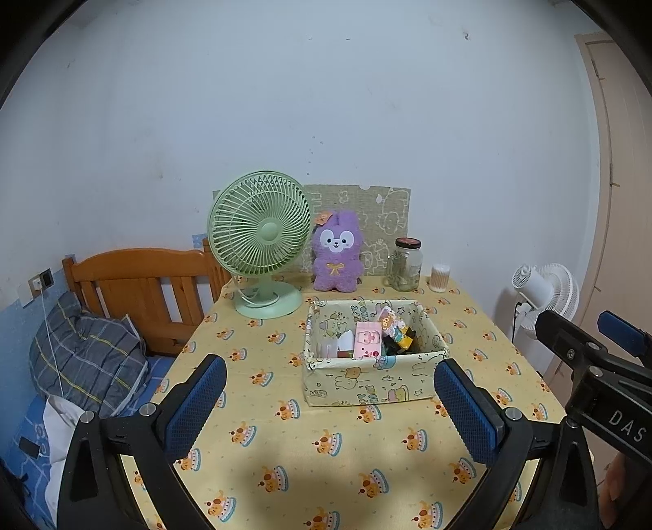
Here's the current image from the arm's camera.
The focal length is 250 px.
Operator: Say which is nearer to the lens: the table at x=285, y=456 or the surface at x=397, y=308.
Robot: It looks like the table at x=285, y=456 is nearer.
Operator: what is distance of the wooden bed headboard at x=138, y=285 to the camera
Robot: About 29.3 in.
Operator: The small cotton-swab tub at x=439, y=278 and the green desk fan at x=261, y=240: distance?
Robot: Around 19.5 in, point to point.
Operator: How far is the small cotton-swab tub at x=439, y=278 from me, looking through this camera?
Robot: The camera is 26.1 in from the small cotton-swab tub at x=439, y=278.
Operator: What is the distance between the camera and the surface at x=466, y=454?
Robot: Approximately 9.3 in.
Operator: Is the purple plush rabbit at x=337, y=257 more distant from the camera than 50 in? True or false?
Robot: False
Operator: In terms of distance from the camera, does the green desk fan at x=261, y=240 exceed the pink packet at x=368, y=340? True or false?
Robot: True
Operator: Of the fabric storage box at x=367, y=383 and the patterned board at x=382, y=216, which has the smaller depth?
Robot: The fabric storage box sits closer.
